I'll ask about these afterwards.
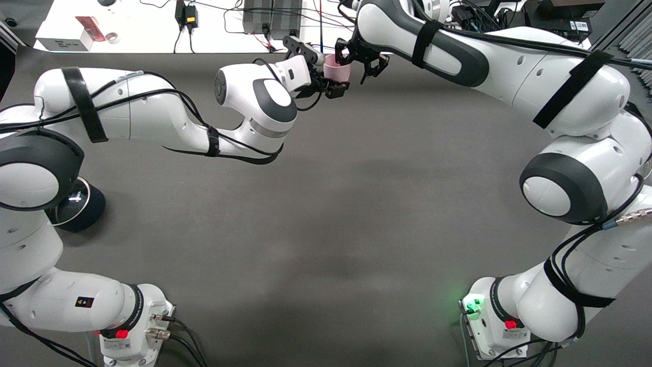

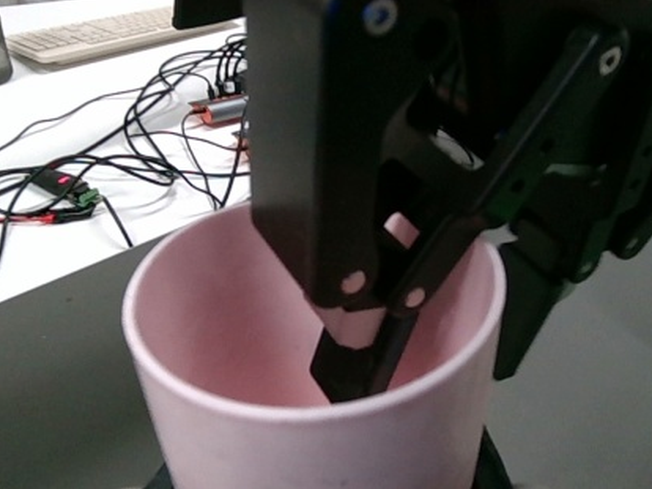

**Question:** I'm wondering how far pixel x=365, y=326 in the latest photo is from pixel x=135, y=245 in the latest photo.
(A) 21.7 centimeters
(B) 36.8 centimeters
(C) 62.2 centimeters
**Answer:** C

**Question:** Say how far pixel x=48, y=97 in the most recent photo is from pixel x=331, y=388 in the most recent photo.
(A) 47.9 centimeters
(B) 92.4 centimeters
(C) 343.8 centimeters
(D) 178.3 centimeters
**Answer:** B

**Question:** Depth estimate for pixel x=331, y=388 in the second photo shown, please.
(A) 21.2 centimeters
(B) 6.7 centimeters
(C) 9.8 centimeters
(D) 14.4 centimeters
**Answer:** D

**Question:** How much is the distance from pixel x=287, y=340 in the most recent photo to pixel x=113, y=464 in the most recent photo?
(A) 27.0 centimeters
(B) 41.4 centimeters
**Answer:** B

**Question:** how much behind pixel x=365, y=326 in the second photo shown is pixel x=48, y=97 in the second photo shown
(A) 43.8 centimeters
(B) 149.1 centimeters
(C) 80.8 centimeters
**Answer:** C

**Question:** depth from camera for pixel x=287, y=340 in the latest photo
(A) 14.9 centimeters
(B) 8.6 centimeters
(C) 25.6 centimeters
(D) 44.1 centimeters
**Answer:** A

